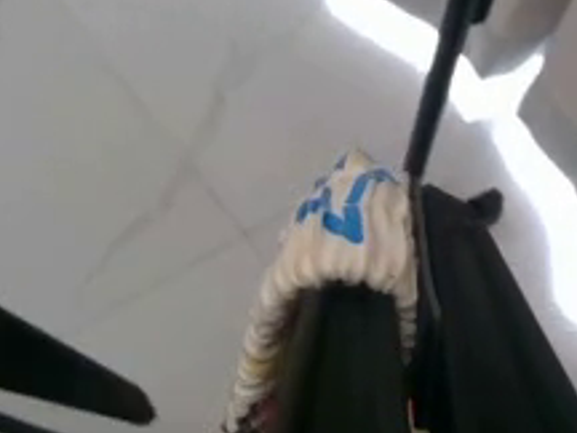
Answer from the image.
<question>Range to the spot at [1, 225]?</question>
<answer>43.2 inches</answer>
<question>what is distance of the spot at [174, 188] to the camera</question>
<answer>45.1 inches</answer>
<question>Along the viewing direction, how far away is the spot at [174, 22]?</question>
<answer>51.0 inches</answer>
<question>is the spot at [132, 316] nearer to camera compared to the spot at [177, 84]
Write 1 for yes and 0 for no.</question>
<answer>1</answer>
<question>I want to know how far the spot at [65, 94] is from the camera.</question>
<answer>47.7 inches</answer>
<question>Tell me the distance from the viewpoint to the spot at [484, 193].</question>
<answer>45.3 inches</answer>
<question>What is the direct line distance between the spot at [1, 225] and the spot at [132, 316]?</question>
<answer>8.2 inches</answer>
